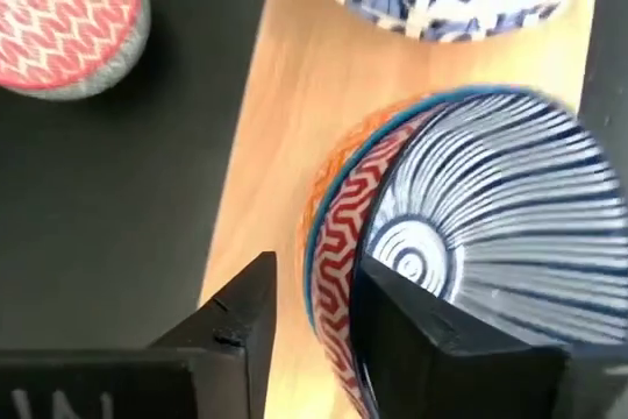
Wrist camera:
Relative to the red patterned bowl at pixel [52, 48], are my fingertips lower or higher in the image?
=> Lower.
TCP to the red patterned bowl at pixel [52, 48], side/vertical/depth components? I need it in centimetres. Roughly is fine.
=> 14 cm left / 7 cm up / 13 cm forward.
